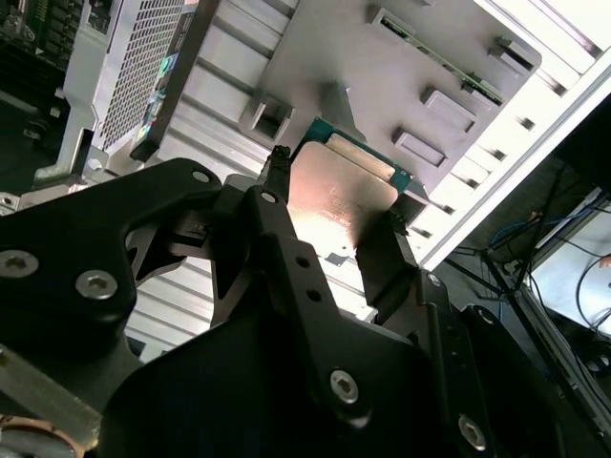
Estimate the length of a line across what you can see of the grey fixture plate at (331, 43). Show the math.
Physical span ~ 22.1 cm
Opposite edges: (278, 46), (499, 110)
Span in pixels = sqrt((499 - 278)**2 + (110 - 46)**2) = 230 px
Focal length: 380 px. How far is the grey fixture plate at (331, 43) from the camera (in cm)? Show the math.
Depth = focal length * physical span / span in pixels = 380 * 22.1 / 230 = 36.5 cm
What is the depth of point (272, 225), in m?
0.096
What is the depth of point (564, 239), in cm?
127.8
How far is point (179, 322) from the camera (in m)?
0.554
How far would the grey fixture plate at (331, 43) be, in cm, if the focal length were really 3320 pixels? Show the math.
Depth = focal length * physical span / span in pixels = 3320 * 22.1 / 230 = 319.0 cm
